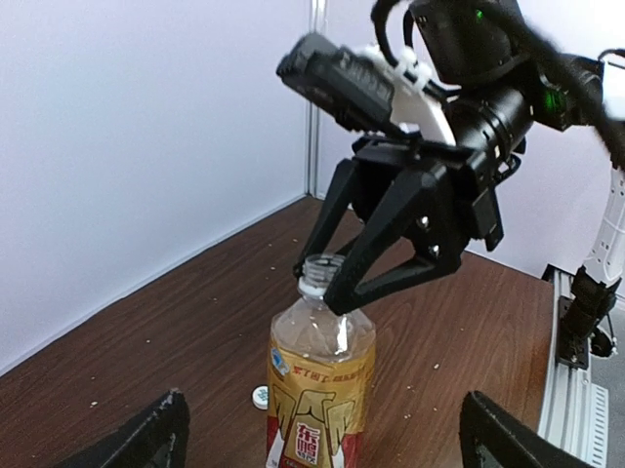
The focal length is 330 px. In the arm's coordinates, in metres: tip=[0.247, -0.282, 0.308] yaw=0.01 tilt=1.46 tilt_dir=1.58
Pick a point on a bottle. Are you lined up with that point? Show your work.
Bottle: at (322, 351)
Spot straight below the gripper: below the picture
Gap right in the picture ≈ 0.000 m
Gap up in the picture ≈ 0.062 m
Picture right, in the arm's axes = (cos(yaw), sin(yaw)) = (cos(0.01), sin(0.01)) = (1.000, 0.010)
Picture up, in the arm's axes = (-sin(yaw), cos(yaw)) = (-0.010, 1.000)
Move = gap right × picture right + gap up × picture up = 0.000 × (1.000, 0.010) + 0.062 × (-0.010, 1.000) = (-0.001, 0.062) m
Target = tip + move = (0.247, -0.282) + (-0.001, 0.062) = (0.246, -0.220) m
Distance to move = √((-0.001)² + 0.062²) = 0.062 m
Lined up (within 0.02 m)? 0.062 ≥ 0.02, so no
